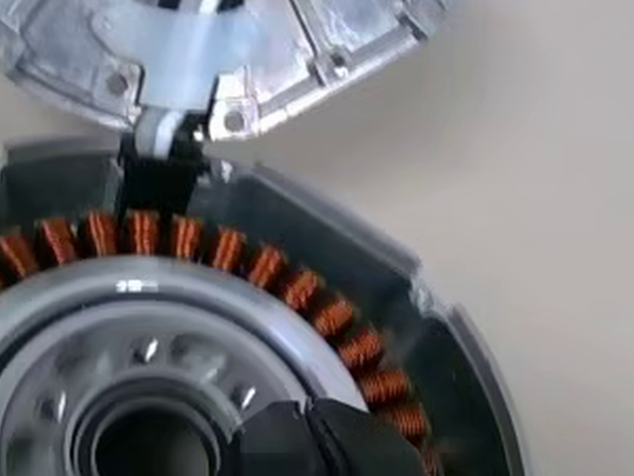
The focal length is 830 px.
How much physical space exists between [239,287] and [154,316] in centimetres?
1.3

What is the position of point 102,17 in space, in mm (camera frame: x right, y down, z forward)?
(-29, -29, 111)

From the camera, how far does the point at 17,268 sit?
0.105 meters

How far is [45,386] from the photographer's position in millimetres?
94

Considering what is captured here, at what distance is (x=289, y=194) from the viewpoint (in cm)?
12.0

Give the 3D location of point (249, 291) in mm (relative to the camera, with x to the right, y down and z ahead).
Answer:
(-9, 7, 113)

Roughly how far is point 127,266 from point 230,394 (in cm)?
2.2

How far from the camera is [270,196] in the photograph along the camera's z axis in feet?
0.395

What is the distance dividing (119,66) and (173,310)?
0.111 ft

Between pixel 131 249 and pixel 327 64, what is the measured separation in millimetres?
38

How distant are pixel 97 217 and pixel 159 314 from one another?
0.058 feet

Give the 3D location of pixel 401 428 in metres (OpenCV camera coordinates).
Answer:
(0.011, 0.025, 0.110)

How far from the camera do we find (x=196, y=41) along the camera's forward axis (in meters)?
0.115

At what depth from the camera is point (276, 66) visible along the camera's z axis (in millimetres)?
120

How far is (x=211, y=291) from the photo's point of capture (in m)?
0.111

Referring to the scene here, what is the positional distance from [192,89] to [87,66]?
14mm

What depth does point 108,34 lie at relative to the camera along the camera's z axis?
0.366ft

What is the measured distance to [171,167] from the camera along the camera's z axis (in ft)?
0.384
